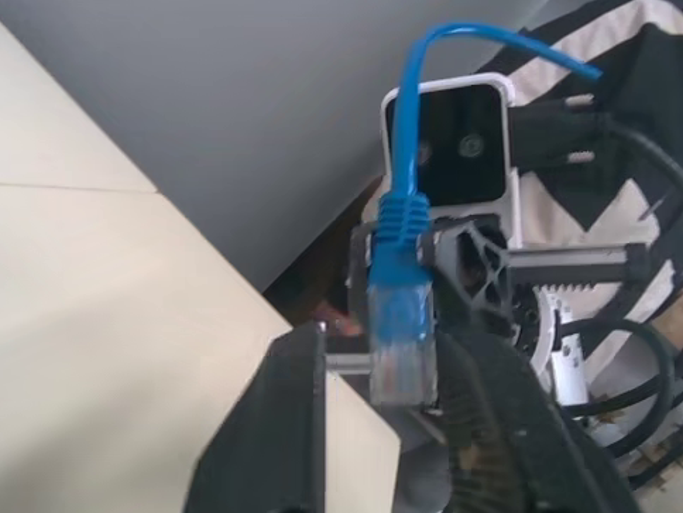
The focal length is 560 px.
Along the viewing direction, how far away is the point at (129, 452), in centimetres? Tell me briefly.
In camera coordinates, the point at (129, 452) has a depth of 29.3 centimetres.
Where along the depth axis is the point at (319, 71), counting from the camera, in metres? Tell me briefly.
From the lens, the point at (319, 71) is about 0.852 metres away.
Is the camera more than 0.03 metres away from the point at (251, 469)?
yes
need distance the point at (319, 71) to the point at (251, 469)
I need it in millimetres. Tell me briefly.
Going straight from the point at (319, 71) to the point at (251, 469) covers 846 millimetres.
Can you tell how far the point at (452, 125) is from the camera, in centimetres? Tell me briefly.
The point at (452, 125) appears at a camera distance of 19.9 centimetres.
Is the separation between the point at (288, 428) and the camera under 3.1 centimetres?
no
